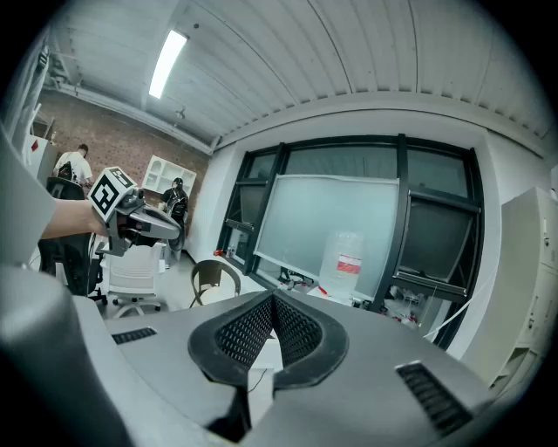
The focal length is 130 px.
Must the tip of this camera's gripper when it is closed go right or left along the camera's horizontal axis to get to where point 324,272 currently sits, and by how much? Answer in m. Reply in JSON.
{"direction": "right", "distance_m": 0.334}

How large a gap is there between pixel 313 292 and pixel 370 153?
1636mm

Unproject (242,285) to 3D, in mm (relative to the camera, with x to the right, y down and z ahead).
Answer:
(-463, 824, 1620)

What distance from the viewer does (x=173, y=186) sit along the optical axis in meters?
1.815

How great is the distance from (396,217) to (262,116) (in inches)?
89.44

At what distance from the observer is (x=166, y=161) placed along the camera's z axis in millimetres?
2006

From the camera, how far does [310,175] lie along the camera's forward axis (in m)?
1.618

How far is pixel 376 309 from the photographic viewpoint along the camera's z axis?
910 millimetres

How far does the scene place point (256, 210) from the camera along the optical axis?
6.932 feet

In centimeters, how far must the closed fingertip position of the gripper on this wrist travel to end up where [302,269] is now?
151.0

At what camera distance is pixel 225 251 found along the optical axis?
2.477 m

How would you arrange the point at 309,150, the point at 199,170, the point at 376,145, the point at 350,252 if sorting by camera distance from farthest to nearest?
the point at 199,170 → the point at 309,150 → the point at 376,145 → the point at 350,252

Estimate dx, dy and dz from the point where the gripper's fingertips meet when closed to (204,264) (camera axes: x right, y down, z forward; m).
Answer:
(-0.764, 0.380, 1.141)

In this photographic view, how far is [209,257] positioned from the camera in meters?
2.273

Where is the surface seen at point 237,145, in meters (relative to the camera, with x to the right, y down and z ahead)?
(-0.791, -1.547, 2.311)

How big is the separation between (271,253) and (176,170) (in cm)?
258.2

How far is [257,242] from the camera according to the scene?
1.944m

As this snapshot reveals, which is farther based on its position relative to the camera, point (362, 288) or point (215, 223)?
point (215, 223)

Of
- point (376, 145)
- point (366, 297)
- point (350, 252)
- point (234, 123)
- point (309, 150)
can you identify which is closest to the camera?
point (350, 252)

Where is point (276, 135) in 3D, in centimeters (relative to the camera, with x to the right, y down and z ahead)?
(-1.4, -135.3, 180.0)

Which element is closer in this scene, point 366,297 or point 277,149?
point 366,297

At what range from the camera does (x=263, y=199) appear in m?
1.918

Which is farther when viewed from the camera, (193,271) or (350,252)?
(193,271)

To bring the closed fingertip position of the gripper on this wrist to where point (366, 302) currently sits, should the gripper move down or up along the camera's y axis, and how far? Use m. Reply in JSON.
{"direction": "down", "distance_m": 0.722}

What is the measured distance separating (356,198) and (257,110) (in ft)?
6.246

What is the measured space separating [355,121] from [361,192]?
0.802 m

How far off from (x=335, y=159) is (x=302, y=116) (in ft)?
2.239
